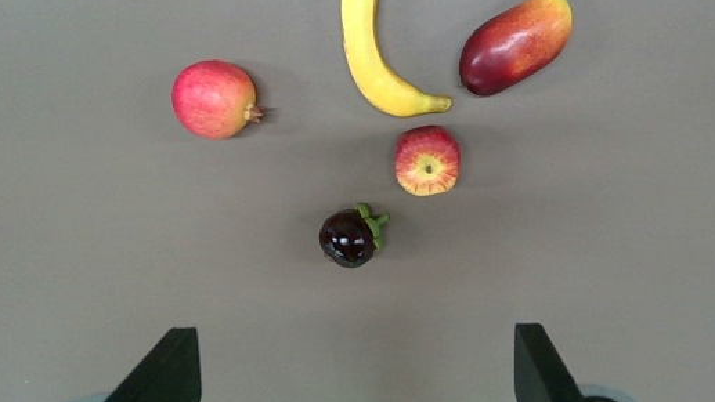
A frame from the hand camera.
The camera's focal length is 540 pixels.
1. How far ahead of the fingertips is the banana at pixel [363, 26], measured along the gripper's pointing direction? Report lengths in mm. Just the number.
353
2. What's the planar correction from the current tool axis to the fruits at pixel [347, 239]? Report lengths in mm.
left by 37; down by 75
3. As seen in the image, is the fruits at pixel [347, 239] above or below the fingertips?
above
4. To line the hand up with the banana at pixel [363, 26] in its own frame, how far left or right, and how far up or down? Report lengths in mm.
left by 20; up by 134
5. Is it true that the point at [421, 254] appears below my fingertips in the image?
no
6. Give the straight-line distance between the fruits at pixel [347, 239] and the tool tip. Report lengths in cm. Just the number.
38.0
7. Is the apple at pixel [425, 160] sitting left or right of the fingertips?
right
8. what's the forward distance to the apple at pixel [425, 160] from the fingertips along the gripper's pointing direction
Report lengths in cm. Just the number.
34.6
